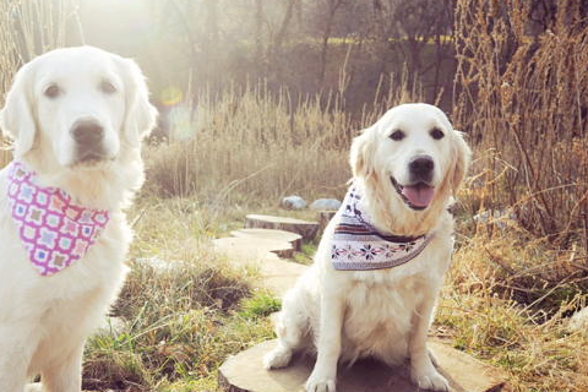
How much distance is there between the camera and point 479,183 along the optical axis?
7.47m

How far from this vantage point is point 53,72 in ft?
5.65

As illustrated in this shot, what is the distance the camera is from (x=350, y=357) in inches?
110

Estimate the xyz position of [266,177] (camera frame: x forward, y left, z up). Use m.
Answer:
(8.78, 0.42, 0.26)

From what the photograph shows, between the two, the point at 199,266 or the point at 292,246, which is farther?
the point at 292,246

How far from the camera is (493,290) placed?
4231mm

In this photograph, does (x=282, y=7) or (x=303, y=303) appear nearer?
(x=303, y=303)

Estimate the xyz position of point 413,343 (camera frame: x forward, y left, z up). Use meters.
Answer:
(2.66, -0.52, -0.65)

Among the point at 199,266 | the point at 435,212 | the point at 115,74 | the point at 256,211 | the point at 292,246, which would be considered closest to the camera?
the point at 115,74

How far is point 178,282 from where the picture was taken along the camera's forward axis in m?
4.06

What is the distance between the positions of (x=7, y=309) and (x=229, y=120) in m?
7.47

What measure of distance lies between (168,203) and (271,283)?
2636 millimetres

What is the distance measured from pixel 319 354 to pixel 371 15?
1943 cm

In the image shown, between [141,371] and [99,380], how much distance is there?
0.21 m

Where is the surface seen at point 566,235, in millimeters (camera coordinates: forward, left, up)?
(5119, -2191, -341)

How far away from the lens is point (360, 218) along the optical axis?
2640 mm

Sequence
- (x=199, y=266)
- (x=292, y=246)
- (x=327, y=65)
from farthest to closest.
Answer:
(x=327, y=65) → (x=292, y=246) → (x=199, y=266)

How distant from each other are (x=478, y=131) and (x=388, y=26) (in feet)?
38.3

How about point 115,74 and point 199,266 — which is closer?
point 115,74

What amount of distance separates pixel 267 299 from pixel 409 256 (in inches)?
67.7

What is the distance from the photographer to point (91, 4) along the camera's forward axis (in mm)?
24022

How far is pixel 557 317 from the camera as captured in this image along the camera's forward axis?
156 inches

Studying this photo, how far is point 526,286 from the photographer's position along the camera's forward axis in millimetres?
4364
